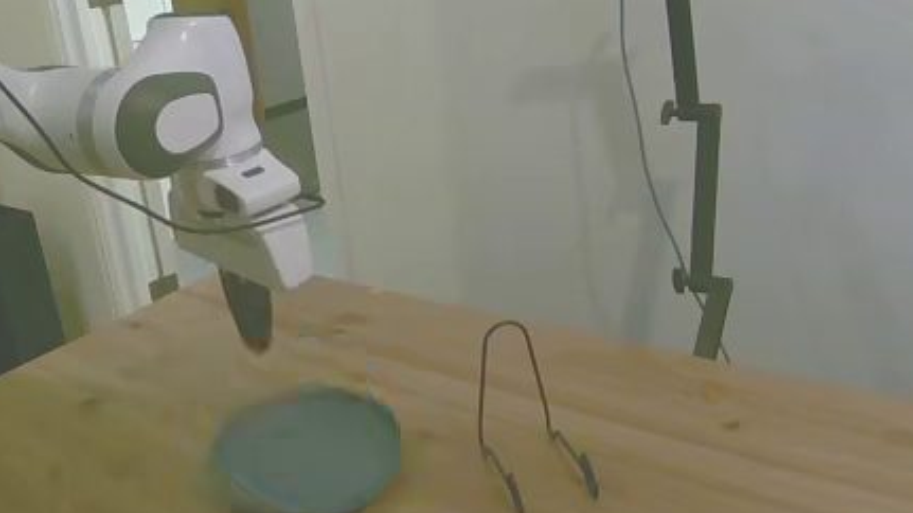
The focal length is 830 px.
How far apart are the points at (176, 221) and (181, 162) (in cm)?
20.0
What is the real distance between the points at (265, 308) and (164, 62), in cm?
28.3
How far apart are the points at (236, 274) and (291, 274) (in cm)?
9.9
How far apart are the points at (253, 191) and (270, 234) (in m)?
0.040
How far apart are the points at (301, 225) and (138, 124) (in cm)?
18.0
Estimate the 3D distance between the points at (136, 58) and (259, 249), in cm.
20.1
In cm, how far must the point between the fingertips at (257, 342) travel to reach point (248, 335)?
1.9
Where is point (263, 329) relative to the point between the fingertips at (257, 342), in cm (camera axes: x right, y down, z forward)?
0.8, -1.6, -1.3
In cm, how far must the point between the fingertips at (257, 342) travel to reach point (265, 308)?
4.5
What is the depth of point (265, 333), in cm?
85.6
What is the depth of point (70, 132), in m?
0.684
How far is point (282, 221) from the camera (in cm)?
74.5
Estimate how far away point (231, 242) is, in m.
0.796
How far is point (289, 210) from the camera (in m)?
0.754
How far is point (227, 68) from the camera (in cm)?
73.9
